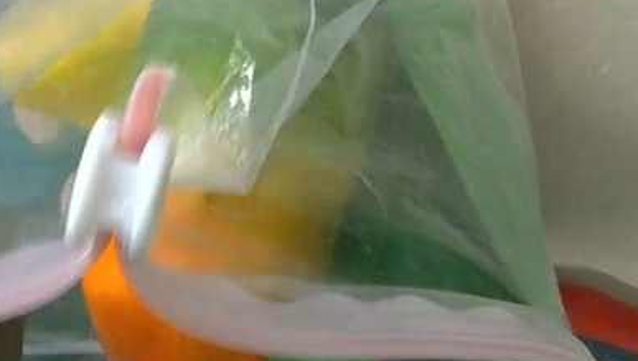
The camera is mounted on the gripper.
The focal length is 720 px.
Can you measure the surface at <604, 348> to the surface at <589, 30>?
=> about 3.9 inches
Measure the straight-line distance from the surface at <599, 119> to the surface at <558, 76>.
=> about 0.8 inches
At what distance from the camera does the surface at <589, 30> appear?
=> about 9.7 inches
For this image, is the surface at <604, 348> less than 7.4 inches away from the camera?
=> no
